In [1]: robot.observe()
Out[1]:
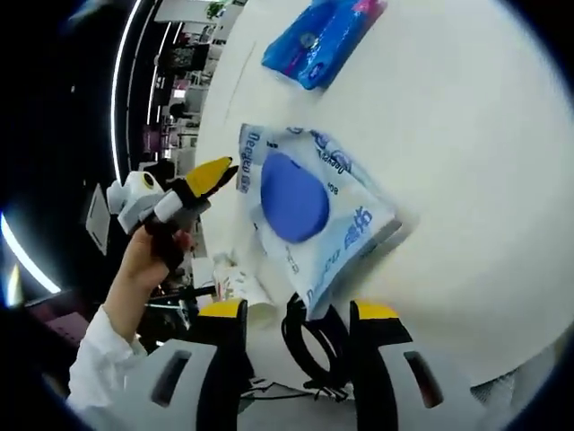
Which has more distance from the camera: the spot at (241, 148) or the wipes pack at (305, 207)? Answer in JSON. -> {"value": "spot at (241, 148)"}
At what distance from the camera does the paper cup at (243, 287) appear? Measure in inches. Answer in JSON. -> {"value_in": 9.2}
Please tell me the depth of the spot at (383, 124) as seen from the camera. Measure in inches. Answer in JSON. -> {"value_in": 4.0}
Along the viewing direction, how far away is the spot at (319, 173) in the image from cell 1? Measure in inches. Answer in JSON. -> {"value_in": 5.9}
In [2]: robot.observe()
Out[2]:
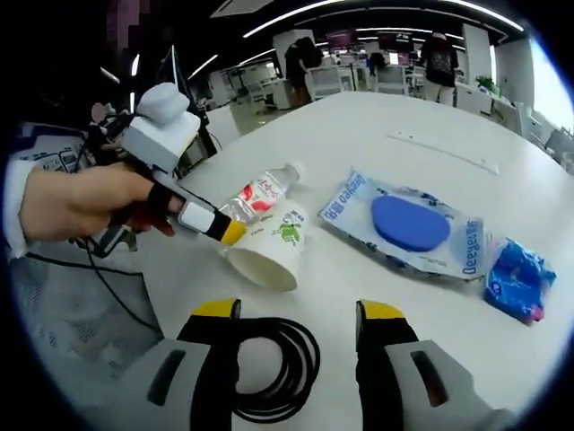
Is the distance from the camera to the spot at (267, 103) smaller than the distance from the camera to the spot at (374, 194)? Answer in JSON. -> {"value": false}
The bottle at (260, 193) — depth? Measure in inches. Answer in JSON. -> {"value_in": 9.5}
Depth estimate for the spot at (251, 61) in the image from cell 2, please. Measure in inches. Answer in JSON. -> {"value_in": 153.9}
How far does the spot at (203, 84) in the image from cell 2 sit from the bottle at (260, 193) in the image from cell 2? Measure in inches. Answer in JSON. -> {"value_in": 233.7}
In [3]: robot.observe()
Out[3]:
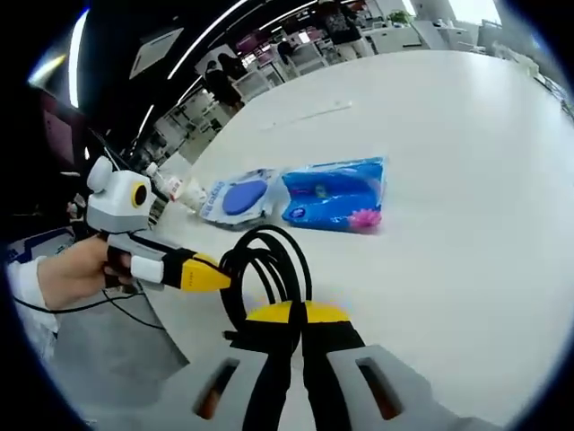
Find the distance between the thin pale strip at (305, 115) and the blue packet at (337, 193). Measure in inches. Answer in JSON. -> {"value_in": 12.8}
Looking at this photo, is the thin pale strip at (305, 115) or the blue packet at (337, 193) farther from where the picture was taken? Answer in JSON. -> {"value": "thin pale strip"}
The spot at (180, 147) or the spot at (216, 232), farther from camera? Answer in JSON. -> {"value": "spot at (180, 147)"}
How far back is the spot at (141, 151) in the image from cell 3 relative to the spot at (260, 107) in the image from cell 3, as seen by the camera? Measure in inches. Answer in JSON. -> {"value_in": 125.0}
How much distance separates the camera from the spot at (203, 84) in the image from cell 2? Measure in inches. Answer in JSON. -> {"value_in": 155.5}
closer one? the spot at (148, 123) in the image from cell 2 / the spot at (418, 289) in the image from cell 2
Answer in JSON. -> {"value": "spot at (148, 123) in the image from cell 2"}
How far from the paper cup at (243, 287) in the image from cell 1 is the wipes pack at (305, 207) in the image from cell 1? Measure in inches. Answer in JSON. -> {"value_in": 5.9}
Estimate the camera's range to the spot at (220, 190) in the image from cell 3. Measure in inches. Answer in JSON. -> {"value_in": 15.8}
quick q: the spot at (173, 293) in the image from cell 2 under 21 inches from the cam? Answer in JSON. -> {"value": true}
